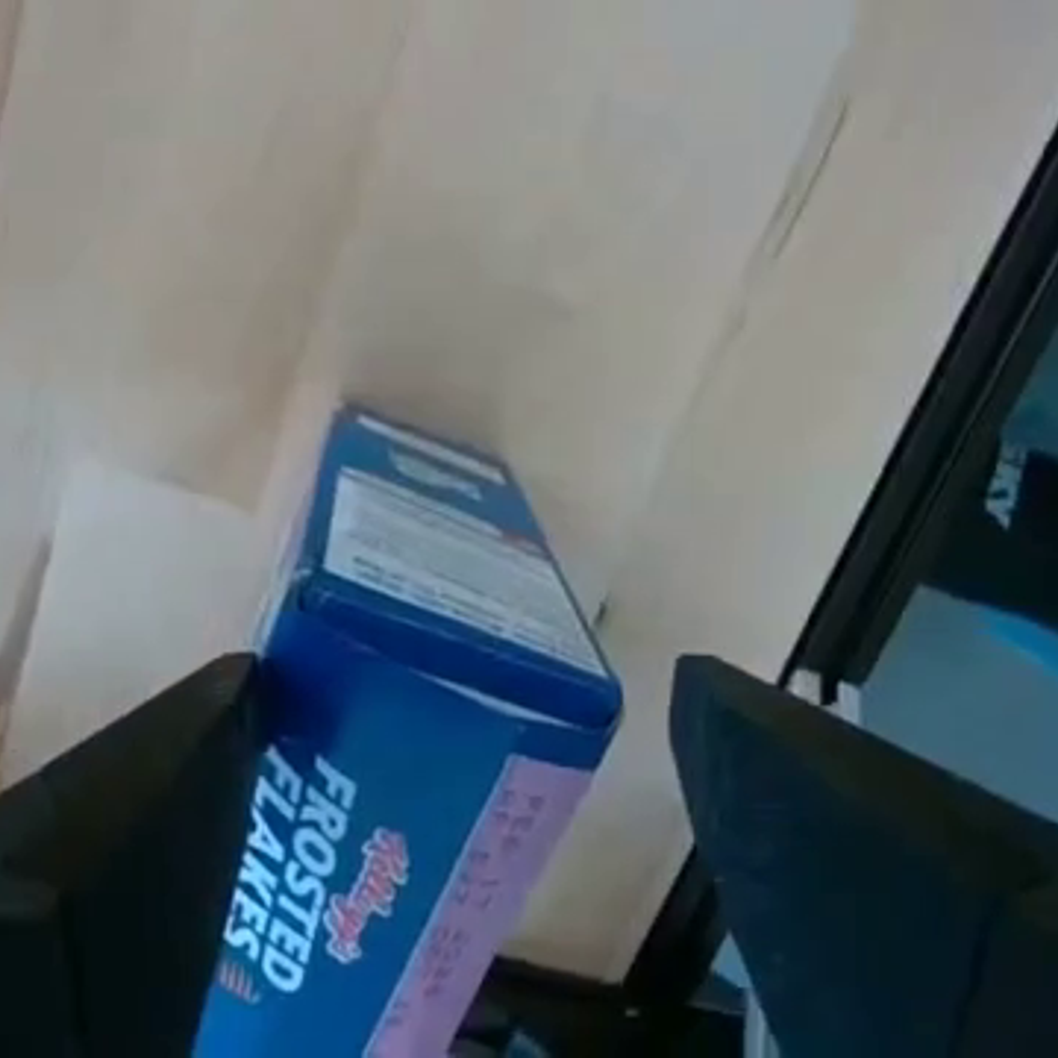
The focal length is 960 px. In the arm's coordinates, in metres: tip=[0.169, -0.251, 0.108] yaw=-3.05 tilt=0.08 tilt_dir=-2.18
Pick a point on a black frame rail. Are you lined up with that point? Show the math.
Black frame rail: pixel (974, 442)
Going straight down, the gripper lands at: (480, 704)
Gap right in the picture ≈ 0.131 m
Gap up in the picture ≈ 0.008 m
Picture right, in the arm's axes = (cos(yaw), sin(yaw)) = (cos(-3.05), sin(-3.05)) = (-0.996, -0.091)
Picture up, in the arm's axes = (-sin(yaw), cos(yaw)) = (0.091, -0.996)
Move = gap right × picture right + gap up × picture up = 0.131 × (-0.996, -0.091) + 0.008 × (0.091, -0.996) = (-0.130, -0.020) m
Target = tip + move = (0.169, -0.251) + (-0.130, -0.020) = (0.039, -0.271) m
Distance to move = √((-0.130)² + (-0.020)²) = 0.132 m
Lined up (within 0.02 m)? 0.132 ≥ 0.02, so no
